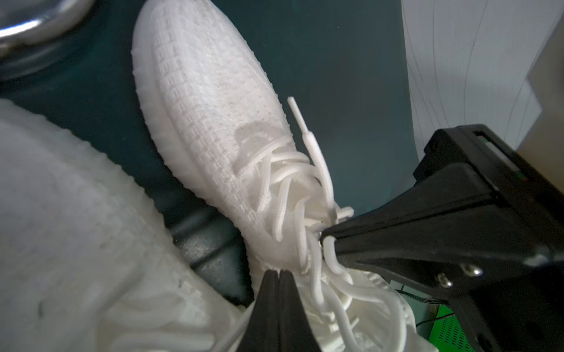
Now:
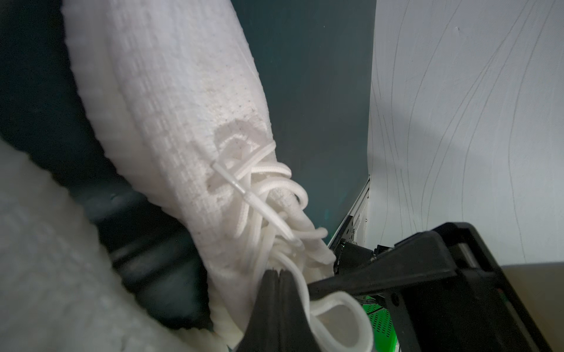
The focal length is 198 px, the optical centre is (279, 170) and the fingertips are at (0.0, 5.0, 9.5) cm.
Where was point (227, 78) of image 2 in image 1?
[243, 91]
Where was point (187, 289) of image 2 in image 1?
[233, 271]
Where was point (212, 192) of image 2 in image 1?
[238, 176]
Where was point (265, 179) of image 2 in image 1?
[285, 166]
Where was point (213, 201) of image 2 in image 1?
[239, 182]
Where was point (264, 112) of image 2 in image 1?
[279, 113]
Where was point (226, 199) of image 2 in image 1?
[249, 180]
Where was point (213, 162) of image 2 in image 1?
[235, 153]
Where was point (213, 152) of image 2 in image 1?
[234, 146]
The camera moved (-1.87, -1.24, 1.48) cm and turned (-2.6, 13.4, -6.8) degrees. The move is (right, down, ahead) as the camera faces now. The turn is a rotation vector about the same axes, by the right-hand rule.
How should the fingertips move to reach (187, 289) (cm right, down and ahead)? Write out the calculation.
Same point in image 1: (233, 271)
Lens distortion: small
With the camera's turn undone = (233, 271) rotated by (2.6, -13.4, 6.8) degrees = (170, 259)
Parallax in y = 259 − 289 = -30 px
Pixels from centre = 259 − 170 = 89 px
Depth = (focal length × move down − pixels from centre × move ahead) ÷ parallax = (198 × (-1.24) − 89 × 1.48) ÷ (-30) = (-245.52 − 131.72) ÷ (-30) = -377.24 ÷ (-30) = 12.6 cm
Right of the camera ≈ -5.8 cm
Down from the camera ≈ 7.1 cm
Offset = (right, down, depth) − fingertips = (-5.8, 7.1, 12.6) − (0.0, 5.0, 9.5) = (-5.8, 2.1, 3.1) cm
Between the fingers? no
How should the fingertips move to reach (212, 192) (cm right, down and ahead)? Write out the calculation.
Same point in image 1: (238, 176)
Lens distortion: small
With the camera's turn undone = (238, 176) rotated by (2.6, -13.4, 6.8) degrees = (186, 159)
Parallax in y = 159 − 192 = -33 px
Pixels from centre = 159 − 170 = -11 px
Depth = (focal length × move down − pixels from centre × move ahead) ÷ parallax = (198 × (-1.24) − (-11) × 1.48) ÷ (-33) = (-245.52 − (-16.28)) ÷ (-33) = -229.24 ÷ (-33) = 6.9 cm
Right of the camera = (x − centre x) × depth ÷ focal length = (212 − 279) × 6.9 ÷ 198 = -2.3 cm
Down from the camera = (y − centre y) × depth ÷ focal length = (192 − 170) × 6.9 ÷ 198 = 0.8 cm
Offset = (right, down, depth) − fingertips = (-2.3, 0.8, 6.9) − (0.0, 5.0, 9.5) = (-2.3, -4.2, -2.6) cm
Between the fingers? no
